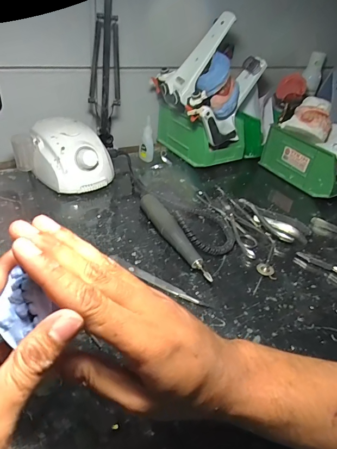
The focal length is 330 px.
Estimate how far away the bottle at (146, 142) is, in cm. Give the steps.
Opposite edges: (148, 115), (145, 162)
Actual size across the view ≈ 8.9 cm
Apparent size = √((148 − 145)² + (162 − 115)²) = 47 px
Depth = focal length × actual size / apparent size = 330 × 8.9 / 47 = 62.5 cm
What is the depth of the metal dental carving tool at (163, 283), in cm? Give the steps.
Opposite edges: (110, 256), (210, 308)
Actual size across the view ≈ 13.3 cm
Apparent size = √((210 − 110)² + (308 − 256)²) = 113 px
Depth = focal length × actual size / apparent size = 330 × 13.3 / 113 = 38.8 cm
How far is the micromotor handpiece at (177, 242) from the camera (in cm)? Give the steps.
Opposite edges: (142, 195), (211, 282)
Actual size across the view ≈ 14.9 cm
Apparent size = √((211 − 142)² + (282 − 195)²) = 111 px
Depth = focal length × actual size / apparent size = 330 × 14.9 / 111 = 44.3 cm
